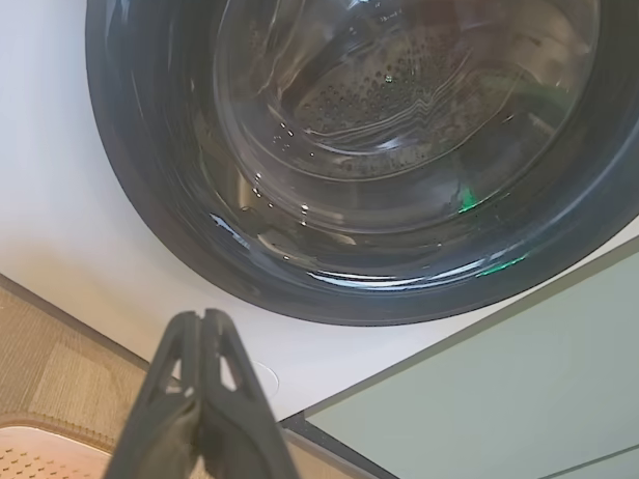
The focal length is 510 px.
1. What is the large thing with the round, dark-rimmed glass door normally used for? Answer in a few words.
Washing clothes
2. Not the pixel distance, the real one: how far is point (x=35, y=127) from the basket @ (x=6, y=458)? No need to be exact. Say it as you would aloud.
twenty-nine centimetres
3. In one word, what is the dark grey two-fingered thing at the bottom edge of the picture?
Gripper
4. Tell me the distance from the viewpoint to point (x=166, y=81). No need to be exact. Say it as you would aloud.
forty centimetres
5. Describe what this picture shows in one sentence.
A gripper is in front of a white washing machine with a round dark-rimmed door, next to pale green panels, with a wooden floor and part of a pinkish perforated container at the lower left.
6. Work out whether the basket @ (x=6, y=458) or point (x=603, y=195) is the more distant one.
point (x=603, y=195)
